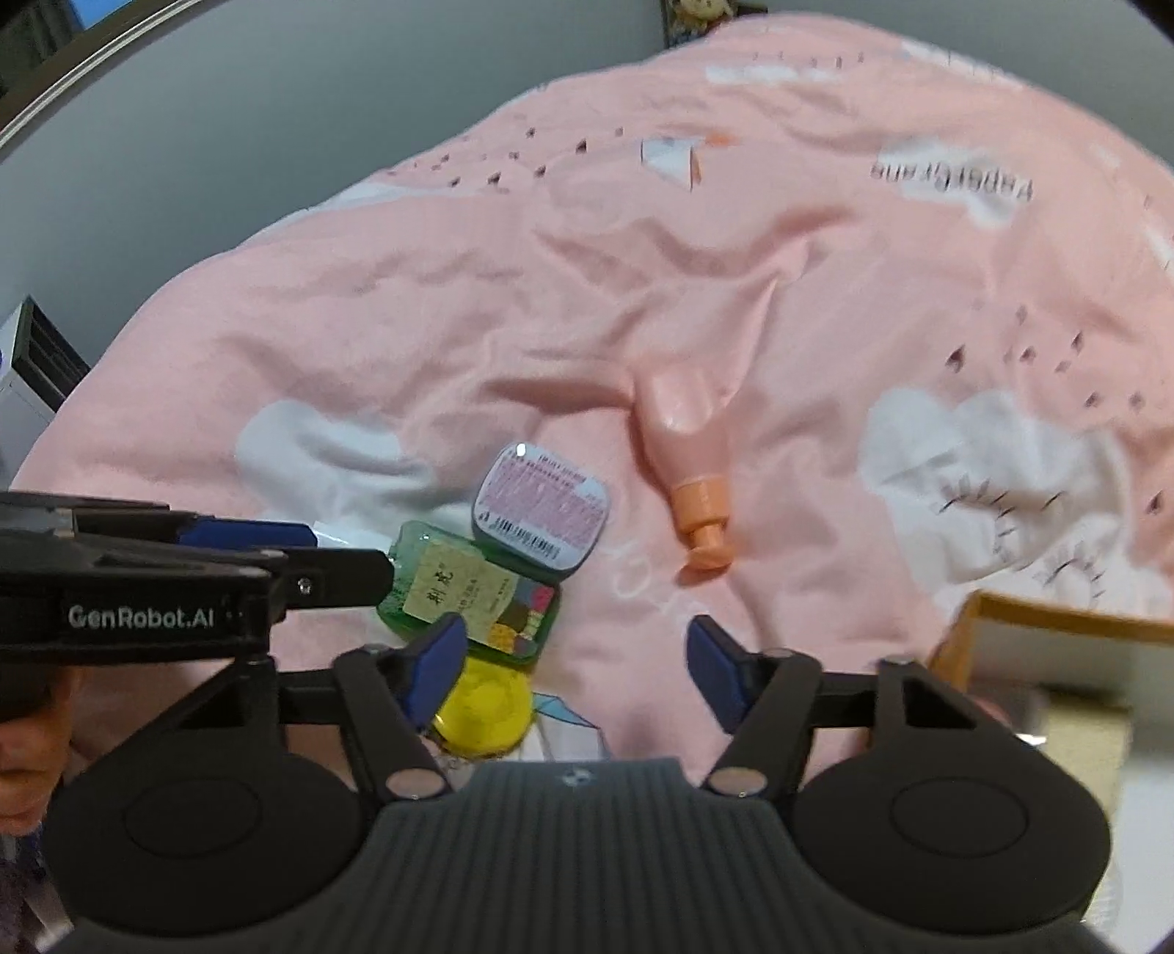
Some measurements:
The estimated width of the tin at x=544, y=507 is 6.0 centimetres.
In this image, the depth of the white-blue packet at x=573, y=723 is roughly 24.0 centimetres.
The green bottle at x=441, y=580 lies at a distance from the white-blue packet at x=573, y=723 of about 9.0 centimetres.
